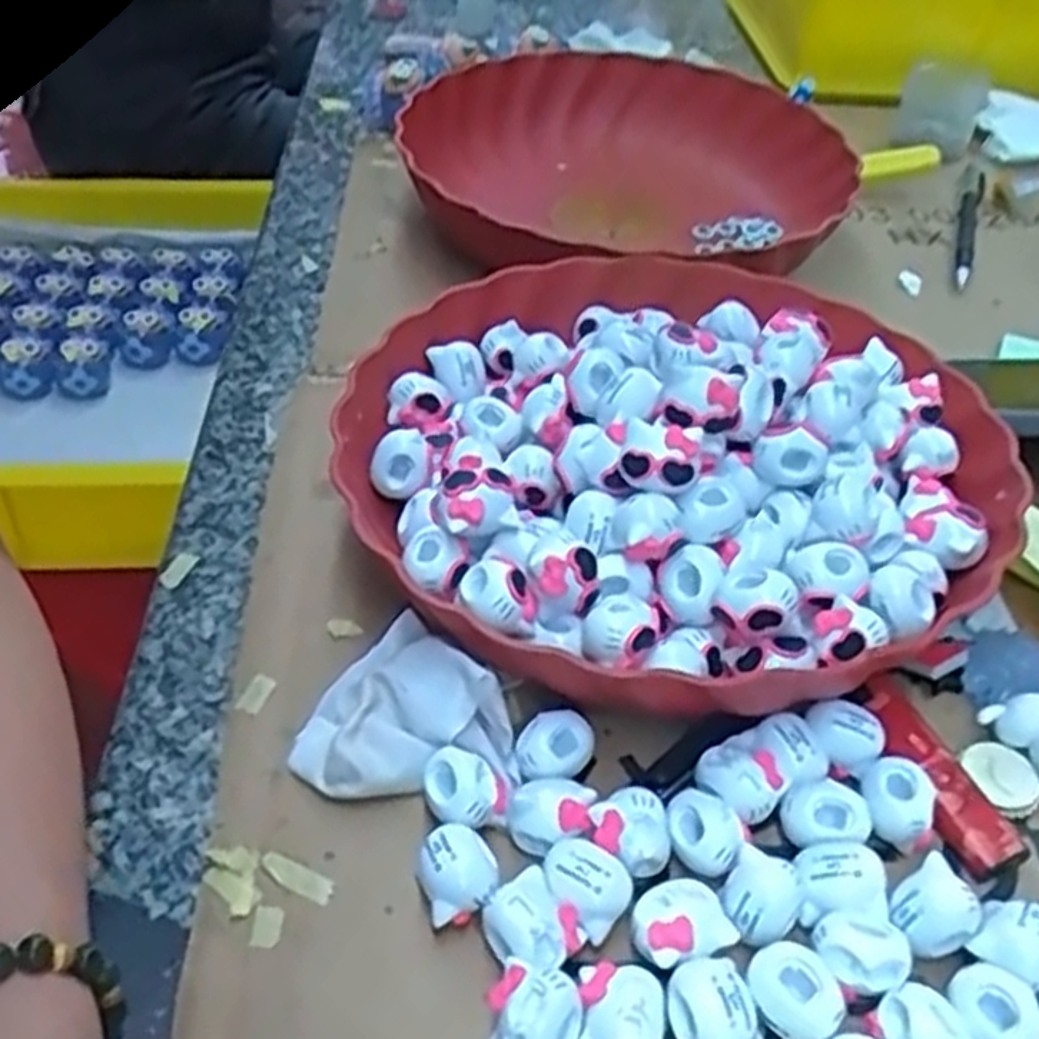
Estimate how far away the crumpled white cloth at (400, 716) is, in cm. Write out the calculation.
Edges: (294, 740), (513, 740)
Real size ≈ 6.7 cm
Size in pixels = 513 - 294 = 219 px
Focal length ≈ 1100 px
Distance = focal length · real size / size in pixels = 1100 · 6.7 / 219 = 33.7 cm
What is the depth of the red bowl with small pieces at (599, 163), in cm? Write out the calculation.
Edges: (401, 157), (859, 166)
Real size ≈ 25.1 cm
Size in pixels = √((859 - 401)² + (166 - 157)²) = 458 px
Distance = focal length · real size / size in pixels = 1100 · 25.1 / 458 = 60.3 cm
